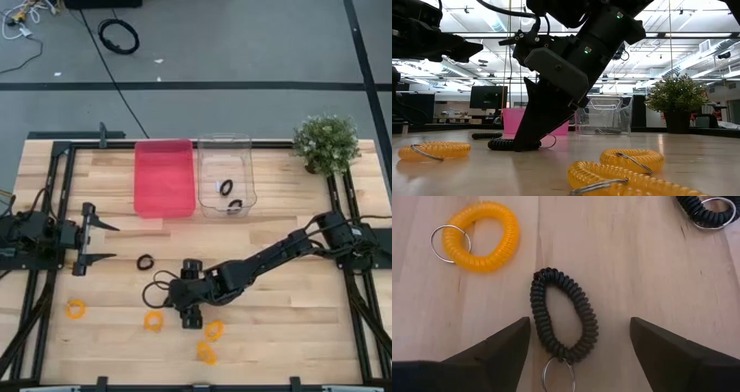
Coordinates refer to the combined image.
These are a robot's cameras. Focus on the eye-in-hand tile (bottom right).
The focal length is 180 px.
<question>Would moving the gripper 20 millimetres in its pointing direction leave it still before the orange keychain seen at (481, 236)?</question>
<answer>Yes</answer>
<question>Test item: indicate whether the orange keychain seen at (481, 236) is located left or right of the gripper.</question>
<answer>Left</answer>
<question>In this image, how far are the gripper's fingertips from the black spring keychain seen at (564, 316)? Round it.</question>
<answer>About 1 centimetre</answer>
